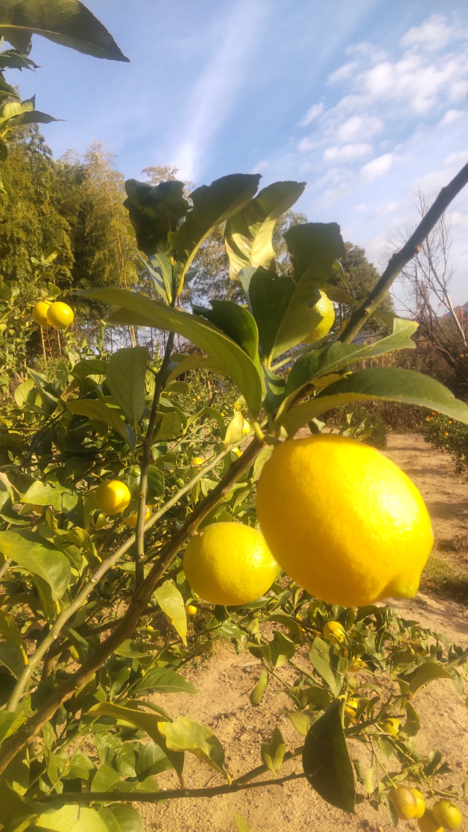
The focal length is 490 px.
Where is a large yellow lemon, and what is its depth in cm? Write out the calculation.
Pixel: (343, 520)
Endpoints: (271, 455), (416, 587)
Size in the image = sqrt((416 - 271)^2 + (587 - 455)^2) = 196 px
Physical size ≈ 9.0 cm
Distance from the camera = focal length * physical size / size in the image = 490 * 9.0 / 196 = 22.5 cm
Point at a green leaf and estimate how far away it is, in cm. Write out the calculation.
Pixel: (193, 334)
Endpoints: (90, 289), (260, 381)
Size in the image = sqrt((260 - 90)^2 + (381 - 289)^2) = 193 px
Physical size ≈ 8.5 cm
Distance from the camera = focal length * physical size / size in the image = 490 * 8.5 / 193 = 21.6 cm
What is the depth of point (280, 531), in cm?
22.7
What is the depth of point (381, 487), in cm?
23.0
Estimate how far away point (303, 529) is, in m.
0.221
